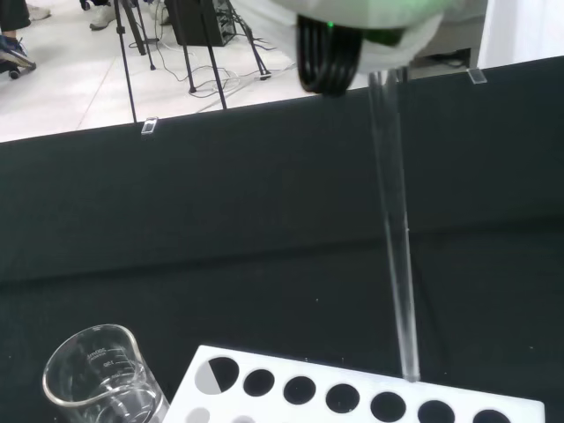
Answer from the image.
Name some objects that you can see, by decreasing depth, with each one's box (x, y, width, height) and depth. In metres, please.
black tripod: [114, 0, 42, 122], 2.919 m
clear plastic clip: [141, 117, 18, 18], 0.853 m
clear plastic clip: [467, 68, 20, 17], 0.810 m
glass beaker: [42, 324, 127, 99], 0.434 m

